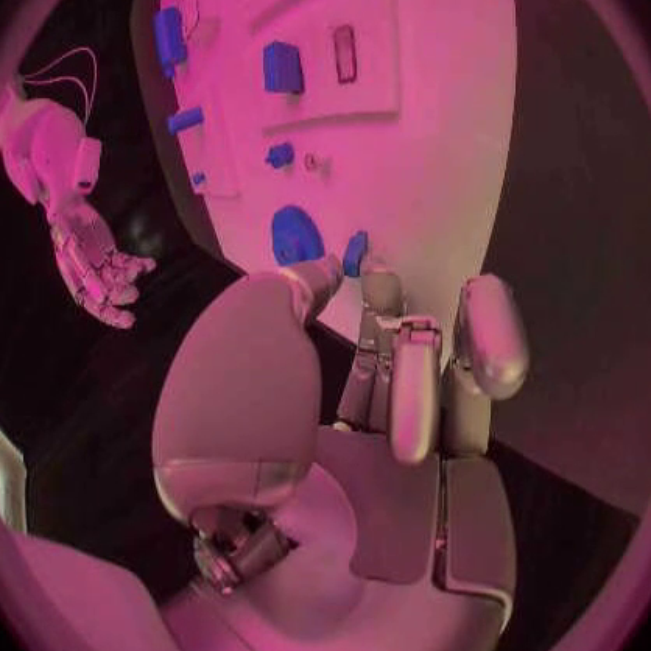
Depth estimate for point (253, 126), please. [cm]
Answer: 16.1 cm.
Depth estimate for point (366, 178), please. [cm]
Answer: 12.8 cm.
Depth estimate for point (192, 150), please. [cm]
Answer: 25.3 cm.
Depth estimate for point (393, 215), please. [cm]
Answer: 13.1 cm.
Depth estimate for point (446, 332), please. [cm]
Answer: 15.0 cm.
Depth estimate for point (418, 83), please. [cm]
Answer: 7.3 cm.
